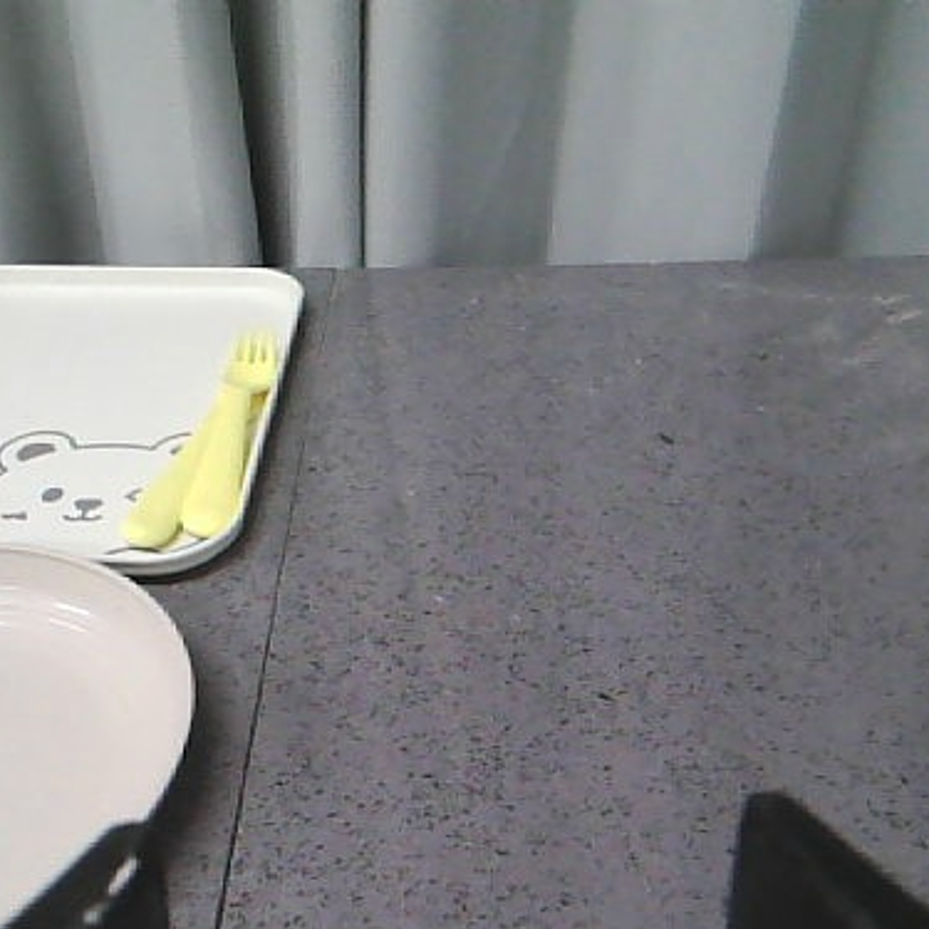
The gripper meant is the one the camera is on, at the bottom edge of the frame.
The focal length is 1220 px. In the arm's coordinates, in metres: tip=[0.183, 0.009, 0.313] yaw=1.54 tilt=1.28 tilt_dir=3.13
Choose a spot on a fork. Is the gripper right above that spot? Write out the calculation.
Fork: pixel (152, 521)
Where the gripper would land: below the image
Offset right in the image ≈ -0.136 m
Offset up in the image ≈ 0.338 m
Image right, in the arm's axes = (cos(yaw), sin(yaw)) = (cos(1.54), sin(1.54)) = (0.031, 1.000)
Image up, in the arm's axes = (-sin(yaw), cos(yaw)) = (-1.000, 0.031)
Move = offset right * image right + offset up * image up = -0.136 * (0.031, 1.000) + 0.338 * (-1.000, 0.031) = (-0.342, -0.126) m
Goal = tip + move = (0.183, 0.009) + (-0.342, -0.126) = (-0.159, -0.117) m
Distance to move = sqrt((-0.342)^2 + (-0.126)^2) = 0.364 m
Lined up (within 0.02 m)? 0.364 >= 0.02, so no
